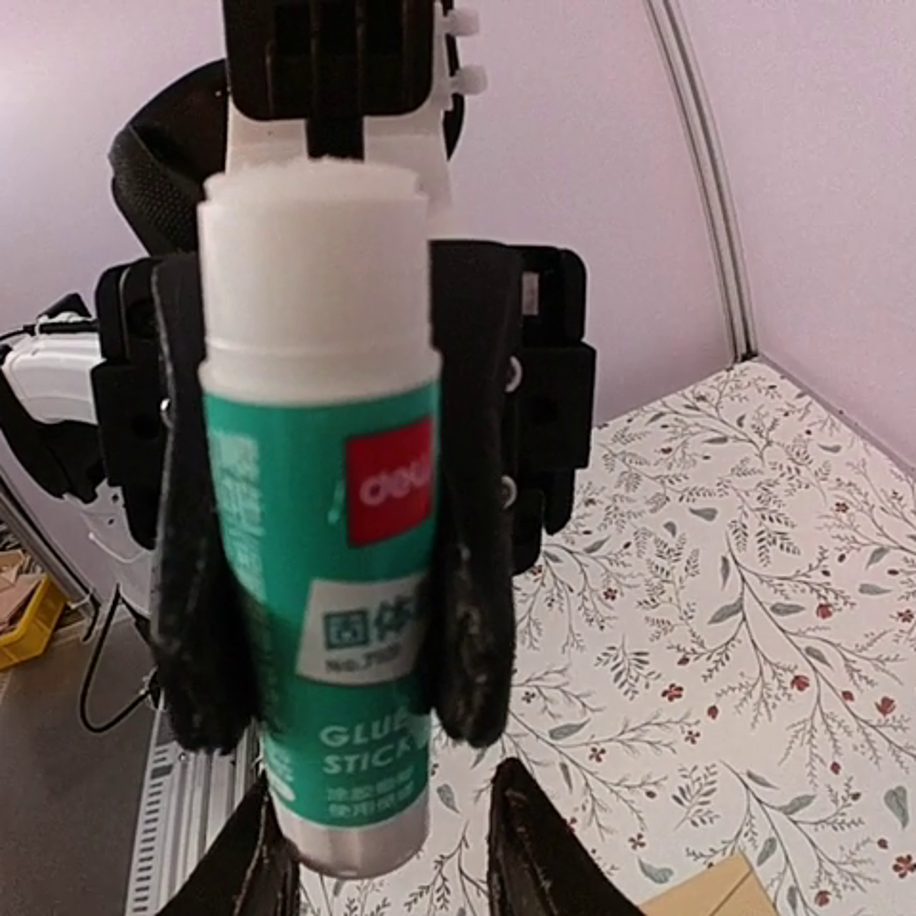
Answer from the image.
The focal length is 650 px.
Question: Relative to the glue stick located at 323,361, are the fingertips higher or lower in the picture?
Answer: lower

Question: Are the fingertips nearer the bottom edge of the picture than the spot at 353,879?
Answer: no

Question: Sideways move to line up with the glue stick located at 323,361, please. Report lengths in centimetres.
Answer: left 0.5 centimetres

